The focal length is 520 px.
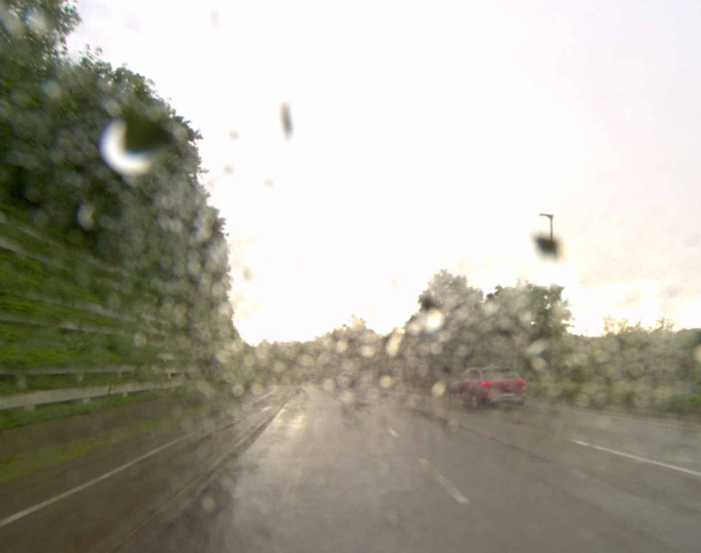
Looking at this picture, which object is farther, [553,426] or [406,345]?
[406,345]

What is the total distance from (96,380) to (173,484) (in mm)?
7248

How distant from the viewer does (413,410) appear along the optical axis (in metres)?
19.2

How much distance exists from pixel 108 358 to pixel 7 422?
14.1 feet

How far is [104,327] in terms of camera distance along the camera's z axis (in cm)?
1447

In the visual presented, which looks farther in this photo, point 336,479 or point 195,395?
point 195,395

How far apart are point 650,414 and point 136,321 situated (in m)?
16.6

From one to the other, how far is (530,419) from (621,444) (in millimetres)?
4624

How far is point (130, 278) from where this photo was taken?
2033 centimetres

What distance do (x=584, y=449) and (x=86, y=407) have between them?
10862mm

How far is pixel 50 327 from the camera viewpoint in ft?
39.6

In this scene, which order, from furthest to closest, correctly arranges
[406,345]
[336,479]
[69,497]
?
1. [406,345]
2. [336,479]
3. [69,497]

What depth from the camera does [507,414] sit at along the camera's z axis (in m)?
16.1

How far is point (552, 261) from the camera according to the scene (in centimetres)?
2392

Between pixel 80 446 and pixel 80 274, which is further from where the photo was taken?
pixel 80 274

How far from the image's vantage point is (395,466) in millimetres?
8315

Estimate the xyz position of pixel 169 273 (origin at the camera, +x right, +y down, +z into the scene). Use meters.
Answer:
(-9.35, -0.04, 27.83)

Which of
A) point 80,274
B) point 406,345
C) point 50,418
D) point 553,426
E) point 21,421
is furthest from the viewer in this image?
point 406,345

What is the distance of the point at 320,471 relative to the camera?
321 inches

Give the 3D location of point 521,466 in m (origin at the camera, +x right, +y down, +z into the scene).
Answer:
(2.74, 3.01, 7.90)

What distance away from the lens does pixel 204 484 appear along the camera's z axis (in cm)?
704

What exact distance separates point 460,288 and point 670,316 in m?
50.0

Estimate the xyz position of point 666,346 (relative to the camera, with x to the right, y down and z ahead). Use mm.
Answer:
(44807, 9973, 73174)
